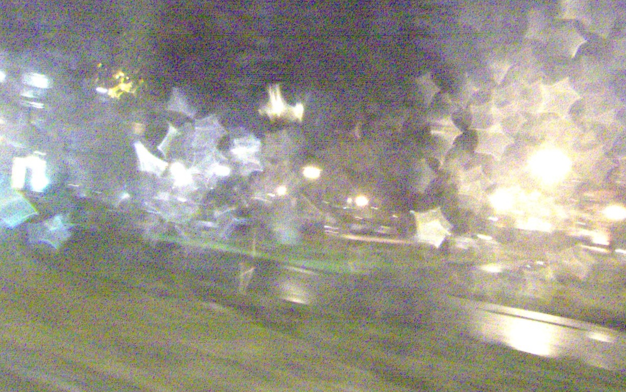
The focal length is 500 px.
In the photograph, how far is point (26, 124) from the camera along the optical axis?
57.1 feet

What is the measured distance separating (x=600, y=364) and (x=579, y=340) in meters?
1.56

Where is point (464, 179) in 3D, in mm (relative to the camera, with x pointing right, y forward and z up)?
(21037, 70046, 2177)

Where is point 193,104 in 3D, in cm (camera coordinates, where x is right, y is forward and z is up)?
(-544, 2295, 399)

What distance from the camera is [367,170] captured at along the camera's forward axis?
26.5 meters

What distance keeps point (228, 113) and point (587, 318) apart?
20.1 metres

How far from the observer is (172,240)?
1444 centimetres

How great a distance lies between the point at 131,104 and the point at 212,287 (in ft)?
10.3

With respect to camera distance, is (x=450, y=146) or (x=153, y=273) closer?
(x=153, y=273)

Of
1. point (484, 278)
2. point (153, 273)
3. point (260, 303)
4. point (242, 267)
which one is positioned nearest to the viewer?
point (260, 303)

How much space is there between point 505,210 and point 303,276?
5584 cm

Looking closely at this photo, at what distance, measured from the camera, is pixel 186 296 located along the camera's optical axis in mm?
7355

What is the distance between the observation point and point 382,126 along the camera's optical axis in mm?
25862

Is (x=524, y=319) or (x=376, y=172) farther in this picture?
(x=376, y=172)

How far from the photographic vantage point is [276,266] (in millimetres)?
12031

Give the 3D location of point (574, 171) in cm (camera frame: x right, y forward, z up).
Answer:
(4008, 7767, 353)

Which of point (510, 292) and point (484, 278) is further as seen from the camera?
point (484, 278)

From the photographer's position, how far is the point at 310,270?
12.1m

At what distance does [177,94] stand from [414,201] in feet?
39.0

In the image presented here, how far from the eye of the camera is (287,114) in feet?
54.7

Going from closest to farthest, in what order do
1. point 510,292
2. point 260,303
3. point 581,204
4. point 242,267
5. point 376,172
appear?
point 260,303, point 242,267, point 510,292, point 376,172, point 581,204

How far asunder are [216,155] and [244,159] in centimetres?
185

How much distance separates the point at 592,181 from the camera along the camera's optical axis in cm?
7649
